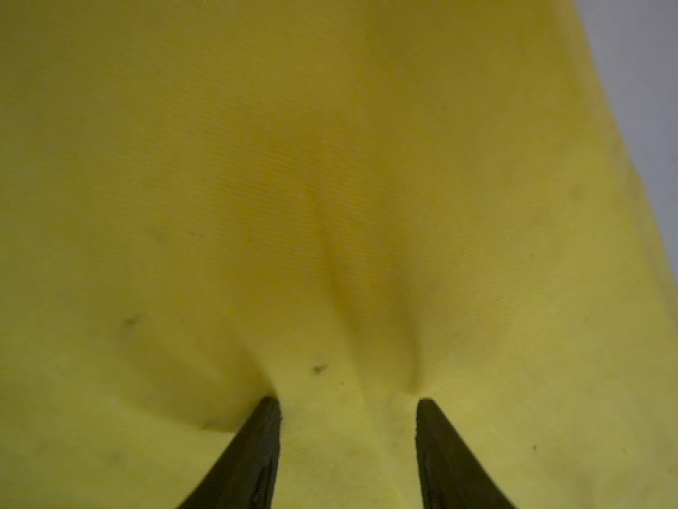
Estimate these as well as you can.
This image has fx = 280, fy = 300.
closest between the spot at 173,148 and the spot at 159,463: spot at 173,148
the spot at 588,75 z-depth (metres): 0.08
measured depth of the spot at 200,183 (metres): 0.07
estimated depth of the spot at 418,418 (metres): 0.09
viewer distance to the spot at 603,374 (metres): 0.12
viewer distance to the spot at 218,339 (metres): 0.09
